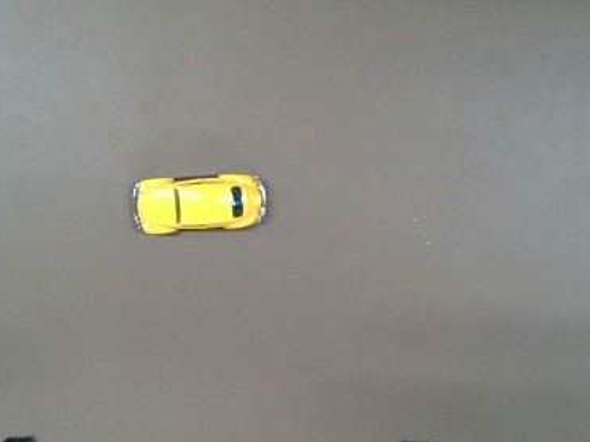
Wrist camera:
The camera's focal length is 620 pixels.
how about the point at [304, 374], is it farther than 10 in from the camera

yes

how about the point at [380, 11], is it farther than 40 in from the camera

no

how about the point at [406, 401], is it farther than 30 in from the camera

no

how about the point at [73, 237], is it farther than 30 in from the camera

no

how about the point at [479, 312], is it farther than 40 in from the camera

no

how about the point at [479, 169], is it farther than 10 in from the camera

yes

